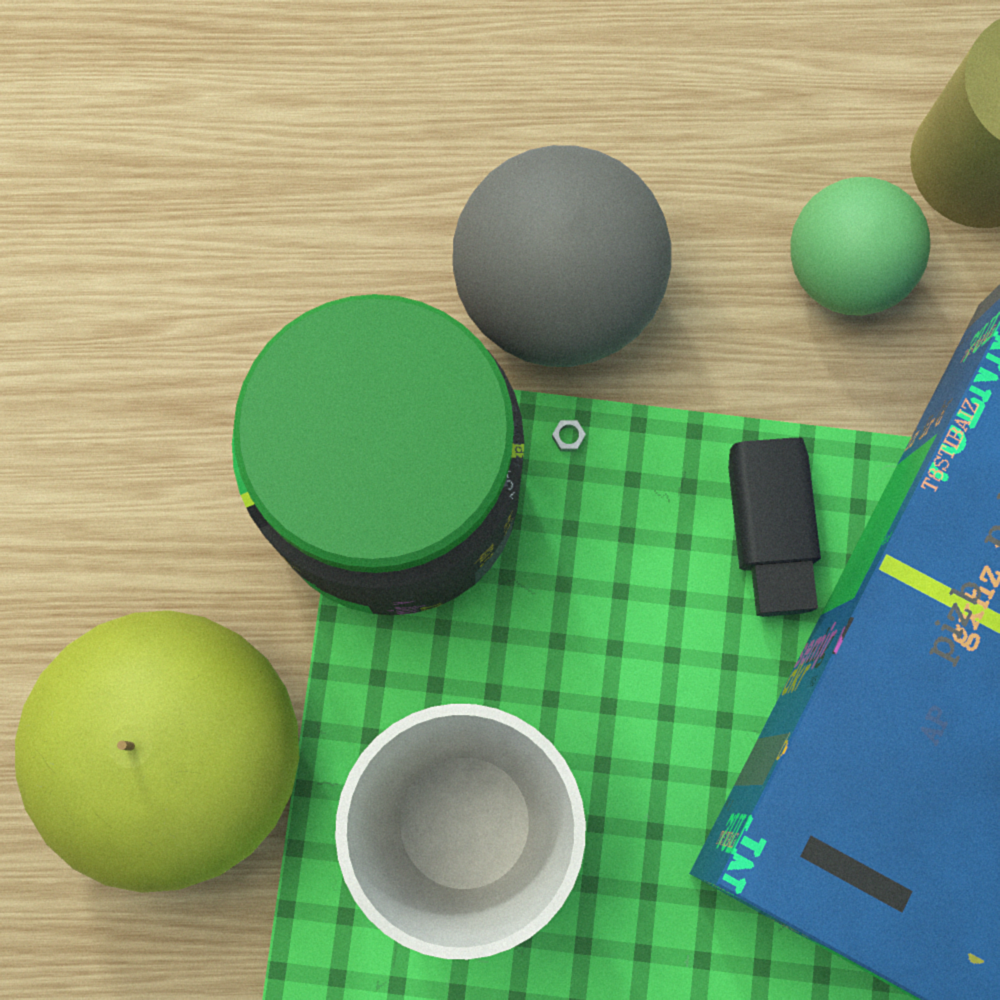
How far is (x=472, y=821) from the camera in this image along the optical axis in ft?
1.606

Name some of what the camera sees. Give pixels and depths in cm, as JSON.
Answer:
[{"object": "ball", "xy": [561, 256], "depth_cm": 45.9}, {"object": "nut", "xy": [568, 425], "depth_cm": 51.4}]

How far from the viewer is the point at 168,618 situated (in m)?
0.452

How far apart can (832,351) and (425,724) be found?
0.671 feet

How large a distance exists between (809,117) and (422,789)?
27.0cm

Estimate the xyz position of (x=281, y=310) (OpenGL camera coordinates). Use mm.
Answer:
(-75, 65, -527)

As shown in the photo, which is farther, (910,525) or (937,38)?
(937,38)

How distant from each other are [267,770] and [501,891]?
0.083 meters

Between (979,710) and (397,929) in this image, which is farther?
(979,710)

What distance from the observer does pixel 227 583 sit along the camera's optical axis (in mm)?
509

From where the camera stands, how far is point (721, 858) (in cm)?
44.7

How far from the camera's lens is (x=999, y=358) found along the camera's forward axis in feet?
1.516

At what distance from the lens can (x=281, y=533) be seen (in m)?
0.415

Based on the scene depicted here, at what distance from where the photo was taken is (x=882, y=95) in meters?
0.544

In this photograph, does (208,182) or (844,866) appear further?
(208,182)

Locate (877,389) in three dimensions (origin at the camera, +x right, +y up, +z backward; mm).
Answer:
(129, 38, -524)

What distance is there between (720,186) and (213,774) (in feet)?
0.879

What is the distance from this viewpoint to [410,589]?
0.442 meters
